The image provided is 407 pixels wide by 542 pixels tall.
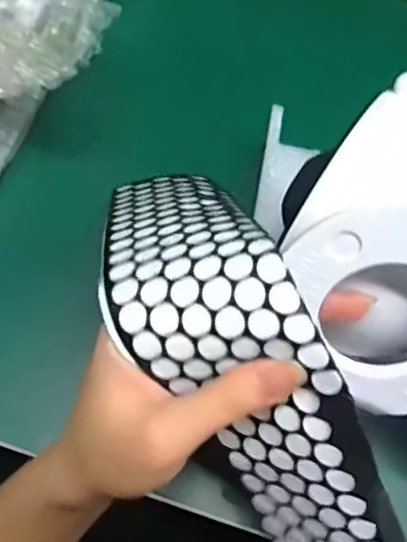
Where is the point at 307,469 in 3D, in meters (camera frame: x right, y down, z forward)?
(0.037, 0.071, 0.204)

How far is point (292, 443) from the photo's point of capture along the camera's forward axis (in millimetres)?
204

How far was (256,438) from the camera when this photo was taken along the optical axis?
0.212m

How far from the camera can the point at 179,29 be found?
42.1cm

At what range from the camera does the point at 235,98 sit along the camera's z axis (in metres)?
0.437

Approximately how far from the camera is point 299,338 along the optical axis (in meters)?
0.186

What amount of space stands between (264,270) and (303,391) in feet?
0.144

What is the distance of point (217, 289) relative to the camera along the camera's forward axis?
0.192m

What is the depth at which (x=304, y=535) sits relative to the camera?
21.8 centimetres

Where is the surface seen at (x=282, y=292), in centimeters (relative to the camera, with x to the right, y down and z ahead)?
(2.5, 0.7, 18.6)

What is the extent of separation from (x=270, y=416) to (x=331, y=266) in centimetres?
5.8

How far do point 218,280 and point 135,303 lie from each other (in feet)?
0.096

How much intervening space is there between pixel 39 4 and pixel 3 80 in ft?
0.192

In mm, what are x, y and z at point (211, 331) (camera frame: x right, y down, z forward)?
(3, 20, 191)

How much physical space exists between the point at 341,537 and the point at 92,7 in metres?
0.265

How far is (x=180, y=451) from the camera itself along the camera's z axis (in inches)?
7.48

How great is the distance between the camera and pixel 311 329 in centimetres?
18.5

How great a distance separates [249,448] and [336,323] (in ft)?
0.187
